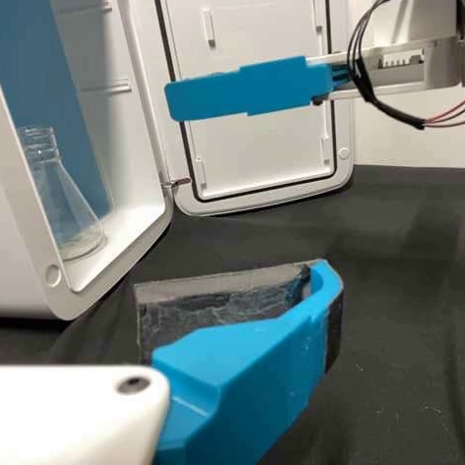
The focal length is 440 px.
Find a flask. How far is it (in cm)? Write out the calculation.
Position in the image: (58, 200)
Edge pixels: (41, 127), (85, 254)
Size in the image = √((85 - 41)² + (254 - 127)²) = 134 px
Actual size ≈ 13.9 cm
Distance from the camera = focal length · actual size / size in the image = 440 · 13.9 / 134 = 45.6 cm
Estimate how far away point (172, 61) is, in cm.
54.5
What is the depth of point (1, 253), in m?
0.37
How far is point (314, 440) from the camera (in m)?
0.27
